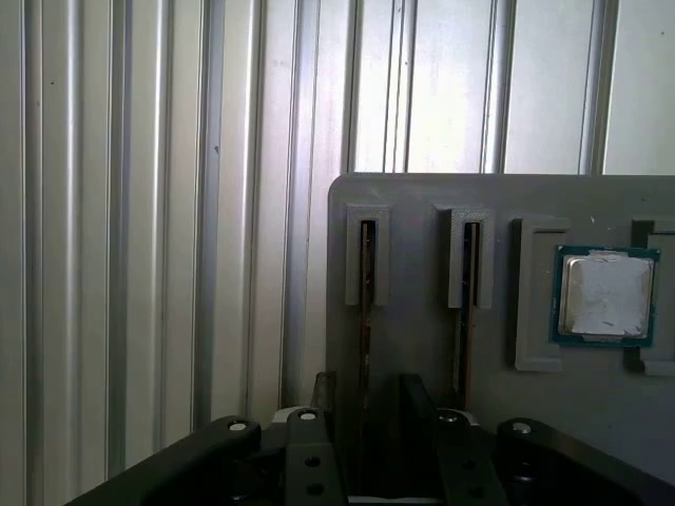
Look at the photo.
(1) Find the depth of the processor chip @ 603,296. Roughly is fine.
Solution: Around 6 inches.
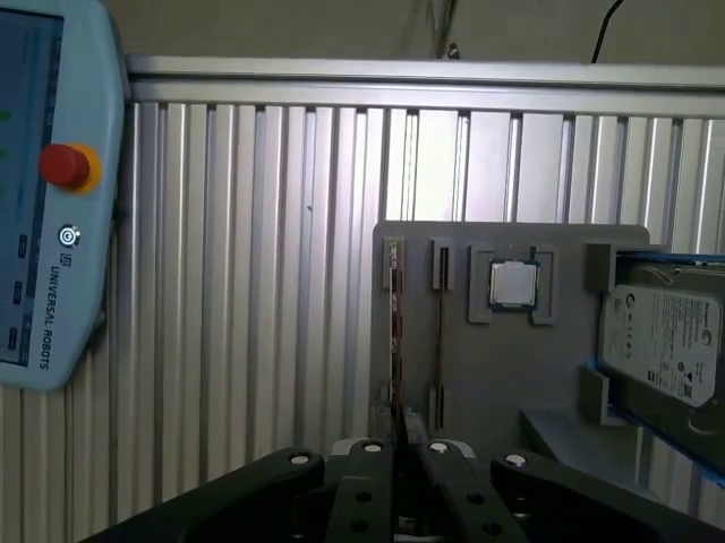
(2) Find the depth of the spot at 419,263. Roughly is fine.
Solution: Around 13 inches.
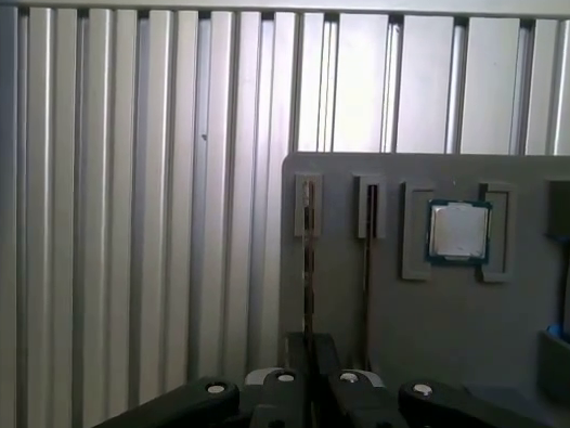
(3) Find the depth of the spot at 246,269. Roughly is fine.
Solution: Around 11 inches.
